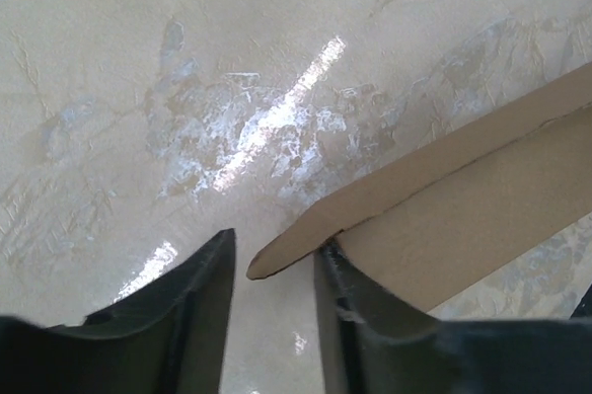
Operator: In this picture, the plain brown cardboard paper box at [546, 171] is left of the gripper or right? Return JSON.
Robot: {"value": "right"}
Operator: How far ahead, along the approach direction, is the plain brown cardboard paper box at [546, 171] from the gripper fingers? (Unit: cm) Return JSON.
Robot: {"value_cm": 3.6}
